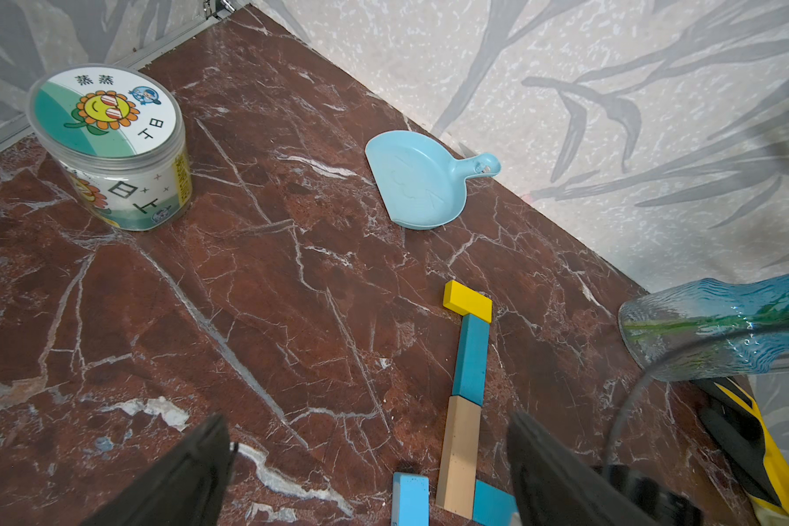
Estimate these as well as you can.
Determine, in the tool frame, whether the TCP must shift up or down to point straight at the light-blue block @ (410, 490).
It's down in the gripper's frame.
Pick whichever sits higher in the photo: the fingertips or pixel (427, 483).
The fingertips are higher in the photo.
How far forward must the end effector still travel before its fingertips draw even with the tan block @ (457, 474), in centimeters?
It's 9.6 cm.
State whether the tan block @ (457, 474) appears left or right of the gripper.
The tan block @ (457, 474)? right.
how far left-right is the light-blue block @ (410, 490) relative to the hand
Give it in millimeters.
Best guess: 37 mm to the right.
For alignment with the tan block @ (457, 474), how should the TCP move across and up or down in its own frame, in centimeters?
Shift 8.3 cm to the right and 19.5 cm down.
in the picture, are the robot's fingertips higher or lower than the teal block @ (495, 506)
The robot's fingertips are higher in the picture.
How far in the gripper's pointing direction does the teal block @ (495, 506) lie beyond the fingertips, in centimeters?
8.4 cm or so.
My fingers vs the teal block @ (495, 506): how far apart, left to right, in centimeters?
That's 11.9 cm to the right.
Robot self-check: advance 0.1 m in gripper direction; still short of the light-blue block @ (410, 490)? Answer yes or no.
No
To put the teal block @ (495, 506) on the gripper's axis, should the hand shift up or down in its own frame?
Move down.
